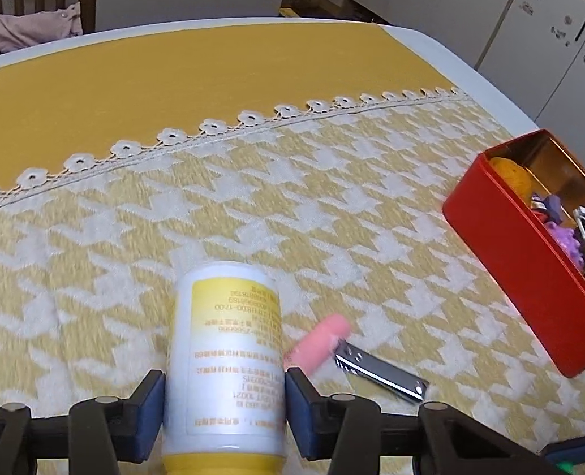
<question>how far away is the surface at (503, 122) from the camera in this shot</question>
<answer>51.2 centimeters or so.</answer>
